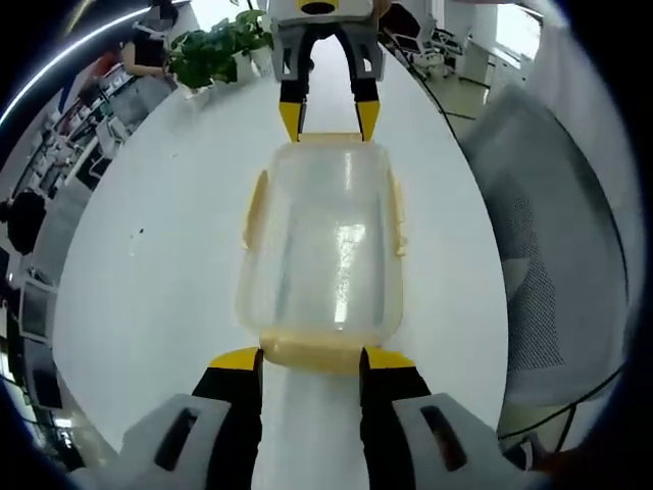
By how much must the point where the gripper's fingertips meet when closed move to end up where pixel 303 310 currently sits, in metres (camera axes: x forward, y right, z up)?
(0.058, -0.012, -0.005)

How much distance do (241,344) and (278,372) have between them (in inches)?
2.04

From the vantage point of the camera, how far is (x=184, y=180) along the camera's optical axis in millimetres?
348

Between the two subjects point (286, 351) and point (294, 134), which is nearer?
point (286, 351)

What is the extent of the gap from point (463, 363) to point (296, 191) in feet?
0.836

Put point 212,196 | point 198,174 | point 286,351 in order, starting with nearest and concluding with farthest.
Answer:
1. point 286,351
2. point 212,196
3. point 198,174

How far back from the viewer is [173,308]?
0.786ft

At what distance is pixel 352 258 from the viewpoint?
0.194 metres

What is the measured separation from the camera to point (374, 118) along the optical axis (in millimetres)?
170

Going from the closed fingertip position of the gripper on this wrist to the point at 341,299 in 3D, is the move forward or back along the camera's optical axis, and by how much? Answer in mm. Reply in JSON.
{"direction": "forward", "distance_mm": 59}

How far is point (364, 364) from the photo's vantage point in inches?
3.63

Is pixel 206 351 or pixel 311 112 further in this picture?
pixel 311 112

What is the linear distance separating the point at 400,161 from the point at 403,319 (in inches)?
8.79

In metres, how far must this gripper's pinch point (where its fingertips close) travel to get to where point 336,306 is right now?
0.060

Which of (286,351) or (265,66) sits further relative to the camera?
(265,66)

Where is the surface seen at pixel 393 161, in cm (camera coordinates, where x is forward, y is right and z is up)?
(29.3, 10.9, 12.8)

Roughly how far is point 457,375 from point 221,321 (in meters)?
0.274

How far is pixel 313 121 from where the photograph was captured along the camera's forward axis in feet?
1.185

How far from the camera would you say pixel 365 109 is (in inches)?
6.45

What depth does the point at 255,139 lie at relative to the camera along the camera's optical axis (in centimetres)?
36.2

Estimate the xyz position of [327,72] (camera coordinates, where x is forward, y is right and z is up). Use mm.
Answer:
(482, 19, 511)

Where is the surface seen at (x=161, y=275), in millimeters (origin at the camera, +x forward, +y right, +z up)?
(265, -243, -42)

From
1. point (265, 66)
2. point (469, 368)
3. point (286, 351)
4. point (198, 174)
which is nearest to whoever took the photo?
point (286, 351)

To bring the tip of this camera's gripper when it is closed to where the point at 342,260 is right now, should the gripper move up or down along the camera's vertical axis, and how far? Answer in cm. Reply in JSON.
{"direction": "up", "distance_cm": 3.8}

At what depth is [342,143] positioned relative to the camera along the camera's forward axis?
0.618 feet

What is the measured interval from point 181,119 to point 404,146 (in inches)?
26.57

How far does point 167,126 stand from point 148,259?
54.8 centimetres
